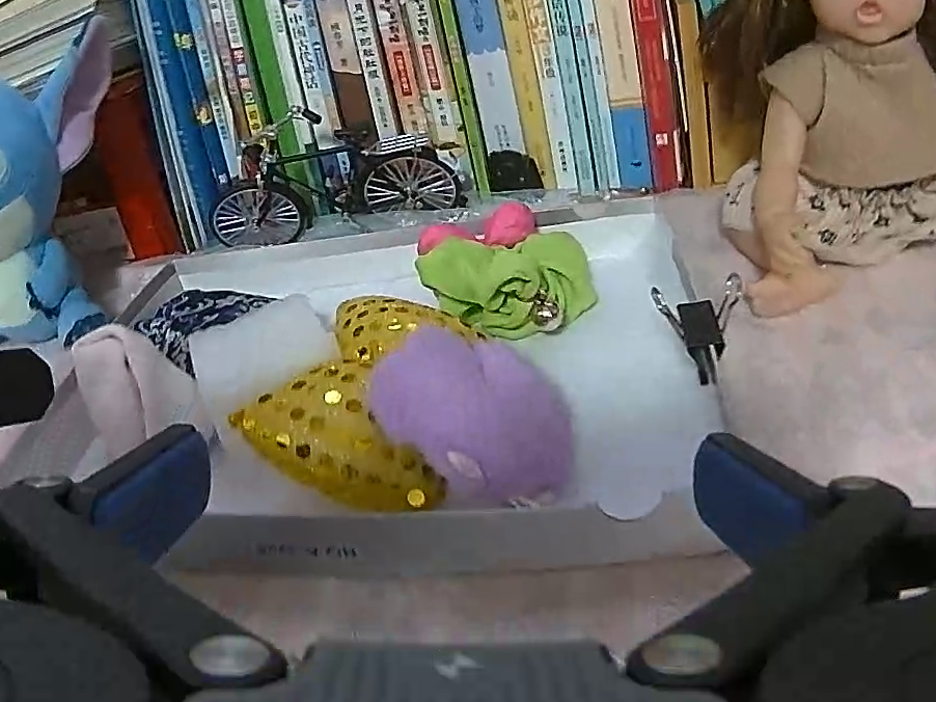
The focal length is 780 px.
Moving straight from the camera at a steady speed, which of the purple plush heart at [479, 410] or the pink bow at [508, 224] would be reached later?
The pink bow.
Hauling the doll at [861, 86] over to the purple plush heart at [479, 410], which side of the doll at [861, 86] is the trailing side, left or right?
Right.
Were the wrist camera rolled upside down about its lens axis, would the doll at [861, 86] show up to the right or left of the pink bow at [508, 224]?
Left.
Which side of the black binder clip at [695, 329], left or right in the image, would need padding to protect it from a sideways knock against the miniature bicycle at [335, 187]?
Left.
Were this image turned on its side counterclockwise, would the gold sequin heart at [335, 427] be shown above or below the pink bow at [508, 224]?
Below.
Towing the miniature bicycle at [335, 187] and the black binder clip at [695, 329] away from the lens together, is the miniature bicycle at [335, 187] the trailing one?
No.
